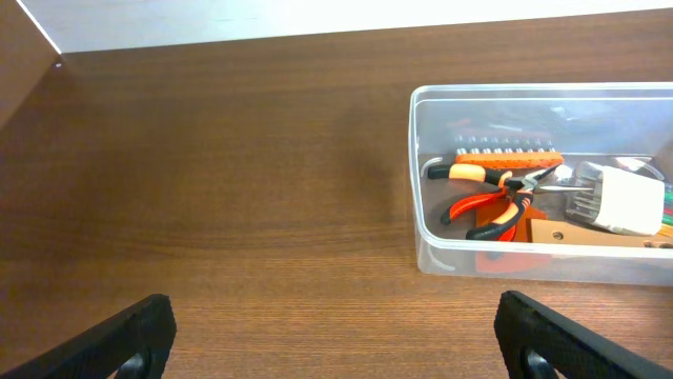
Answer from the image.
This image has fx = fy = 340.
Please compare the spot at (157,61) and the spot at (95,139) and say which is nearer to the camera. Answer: the spot at (95,139)
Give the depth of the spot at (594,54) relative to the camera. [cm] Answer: 52 centimeters
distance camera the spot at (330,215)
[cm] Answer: 40 centimeters
